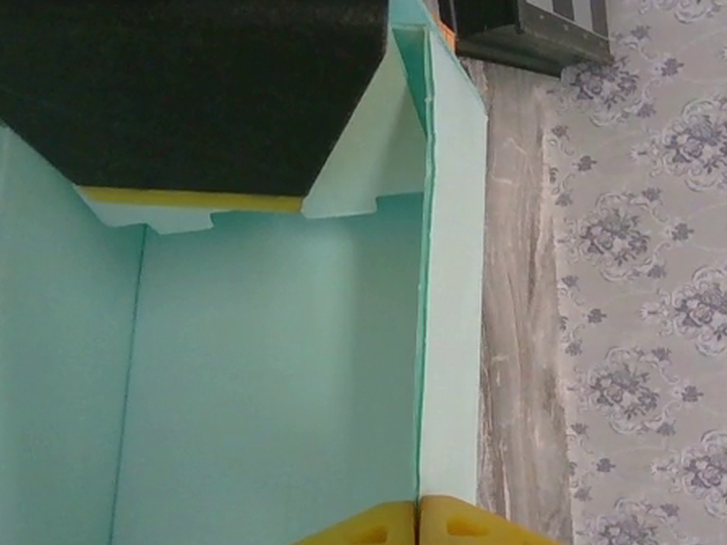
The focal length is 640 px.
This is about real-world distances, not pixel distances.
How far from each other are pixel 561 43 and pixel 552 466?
0.894 ft

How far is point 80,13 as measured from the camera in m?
0.079

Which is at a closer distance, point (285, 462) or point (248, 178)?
point (248, 178)

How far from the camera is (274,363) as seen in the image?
161mm

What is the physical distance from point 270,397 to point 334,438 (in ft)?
0.063

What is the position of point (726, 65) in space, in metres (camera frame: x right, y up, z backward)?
(0.243, 0.139, -0.412)

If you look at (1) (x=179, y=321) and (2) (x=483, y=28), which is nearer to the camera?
(1) (x=179, y=321)

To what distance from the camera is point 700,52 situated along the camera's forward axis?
42.1cm

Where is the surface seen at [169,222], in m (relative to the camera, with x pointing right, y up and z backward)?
(-0.050, 0.013, -0.168)

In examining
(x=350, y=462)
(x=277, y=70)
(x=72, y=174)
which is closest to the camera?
(x=277, y=70)

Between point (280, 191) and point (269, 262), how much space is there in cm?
6.4

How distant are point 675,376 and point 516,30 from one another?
0.901 feet

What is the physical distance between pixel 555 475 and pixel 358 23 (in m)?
0.410

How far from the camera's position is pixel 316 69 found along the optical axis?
0.082 metres

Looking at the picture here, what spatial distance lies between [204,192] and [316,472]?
3.19 inches

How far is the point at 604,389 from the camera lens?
471 mm

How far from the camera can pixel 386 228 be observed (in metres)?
0.157

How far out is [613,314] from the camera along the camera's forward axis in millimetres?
465

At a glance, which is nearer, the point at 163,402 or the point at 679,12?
the point at 163,402

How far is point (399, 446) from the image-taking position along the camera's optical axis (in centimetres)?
15.0

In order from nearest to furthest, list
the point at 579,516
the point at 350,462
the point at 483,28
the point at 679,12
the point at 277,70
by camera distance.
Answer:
the point at 277,70
the point at 350,462
the point at 483,28
the point at 679,12
the point at 579,516

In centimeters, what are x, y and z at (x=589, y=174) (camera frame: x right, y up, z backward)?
(17.1, 7.4, -47.1)

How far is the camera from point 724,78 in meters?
0.413
